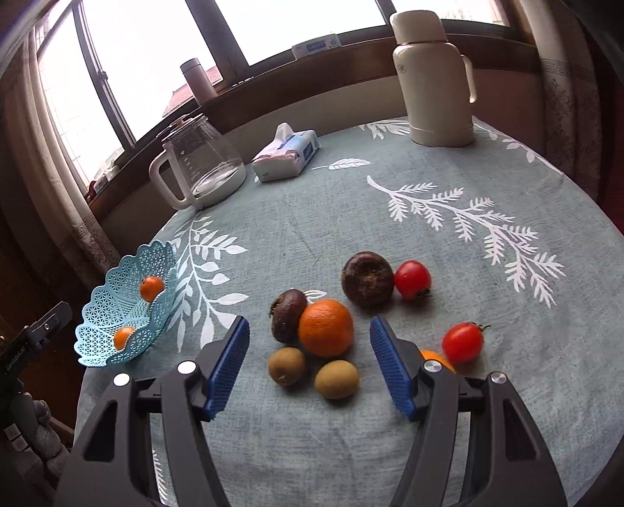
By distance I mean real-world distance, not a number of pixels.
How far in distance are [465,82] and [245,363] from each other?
19.09 inches

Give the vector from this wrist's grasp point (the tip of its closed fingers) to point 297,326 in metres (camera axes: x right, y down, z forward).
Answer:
(-0.010, 0.012, 0.035)

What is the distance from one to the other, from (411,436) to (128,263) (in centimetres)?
43.1

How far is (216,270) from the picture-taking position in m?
0.293

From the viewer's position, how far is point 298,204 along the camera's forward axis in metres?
0.325

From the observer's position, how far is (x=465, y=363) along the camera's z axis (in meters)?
0.119

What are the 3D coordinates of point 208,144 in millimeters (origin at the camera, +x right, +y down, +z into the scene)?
(-211, -237, 430)

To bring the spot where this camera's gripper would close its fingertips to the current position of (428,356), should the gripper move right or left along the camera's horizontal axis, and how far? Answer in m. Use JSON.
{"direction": "right", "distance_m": 0.066}

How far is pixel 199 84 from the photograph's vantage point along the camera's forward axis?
50.6cm

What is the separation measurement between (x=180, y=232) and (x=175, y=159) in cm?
15.4

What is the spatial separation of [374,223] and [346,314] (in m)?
0.126

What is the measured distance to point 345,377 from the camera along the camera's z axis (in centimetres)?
13.0

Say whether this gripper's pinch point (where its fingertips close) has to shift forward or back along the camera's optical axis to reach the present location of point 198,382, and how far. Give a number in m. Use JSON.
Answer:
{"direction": "back", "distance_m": 0.060}

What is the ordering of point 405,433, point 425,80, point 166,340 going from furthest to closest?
point 425,80 → point 166,340 → point 405,433

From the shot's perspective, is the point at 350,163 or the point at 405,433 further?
the point at 350,163

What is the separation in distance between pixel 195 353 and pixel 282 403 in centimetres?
11.3

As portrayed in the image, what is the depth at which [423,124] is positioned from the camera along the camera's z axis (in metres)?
0.322

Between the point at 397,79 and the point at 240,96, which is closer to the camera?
the point at 397,79

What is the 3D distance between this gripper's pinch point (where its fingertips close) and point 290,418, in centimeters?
7.2

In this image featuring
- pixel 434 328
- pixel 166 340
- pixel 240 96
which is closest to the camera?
pixel 434 328

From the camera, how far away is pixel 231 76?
59.3 centimetres

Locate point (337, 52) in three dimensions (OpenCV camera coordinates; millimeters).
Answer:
(71, -524, 445)

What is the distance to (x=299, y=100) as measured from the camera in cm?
54.1

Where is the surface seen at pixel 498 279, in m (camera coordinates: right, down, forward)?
(0.150, 0.017, 0.147)

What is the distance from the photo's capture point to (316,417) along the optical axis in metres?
0.129

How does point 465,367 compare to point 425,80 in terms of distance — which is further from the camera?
point 425,80

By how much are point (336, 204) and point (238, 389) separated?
0.234 meters
